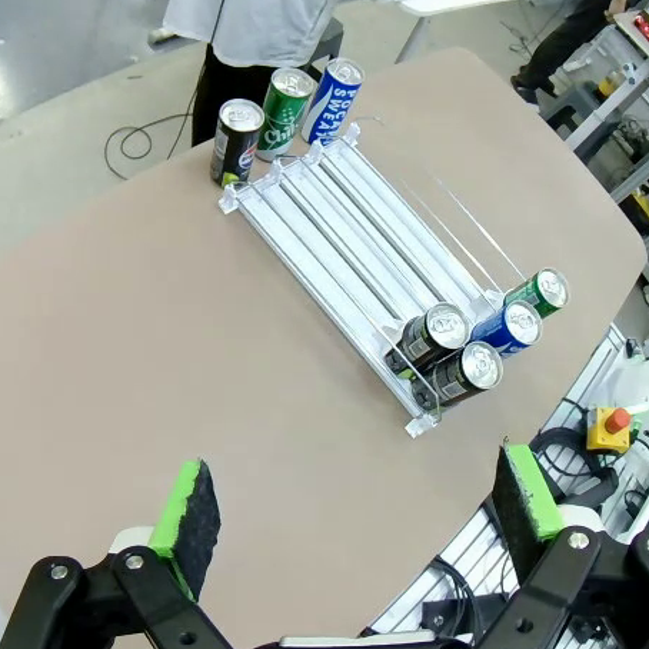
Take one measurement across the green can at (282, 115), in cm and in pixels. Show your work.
True size ≈ 4.9 cm
Opposite edges: (263, 107), (299, 122)
Size in pixels = sqrt((299 - 263)^2 + (122 - 107)^2) = 39 px
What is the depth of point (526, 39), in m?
2.816
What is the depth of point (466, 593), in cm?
67.1
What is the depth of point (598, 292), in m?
0.805
